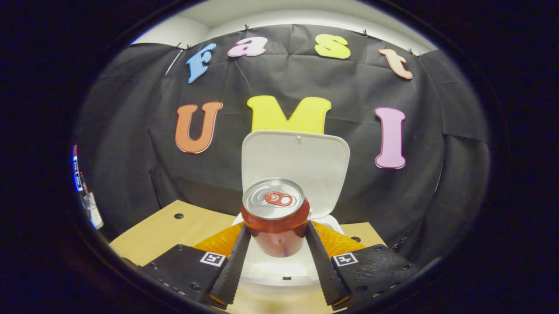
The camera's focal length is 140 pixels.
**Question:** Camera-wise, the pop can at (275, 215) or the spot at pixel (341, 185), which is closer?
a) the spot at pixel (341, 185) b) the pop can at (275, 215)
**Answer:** b

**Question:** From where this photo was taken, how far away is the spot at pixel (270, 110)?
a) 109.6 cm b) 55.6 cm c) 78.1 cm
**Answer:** b

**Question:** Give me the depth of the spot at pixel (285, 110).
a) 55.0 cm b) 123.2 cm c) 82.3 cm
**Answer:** a

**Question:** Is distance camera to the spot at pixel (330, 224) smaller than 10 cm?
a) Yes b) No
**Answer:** b

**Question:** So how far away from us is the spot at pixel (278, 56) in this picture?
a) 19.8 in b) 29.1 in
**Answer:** a

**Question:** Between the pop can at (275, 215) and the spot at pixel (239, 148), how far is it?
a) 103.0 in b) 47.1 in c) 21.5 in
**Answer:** c

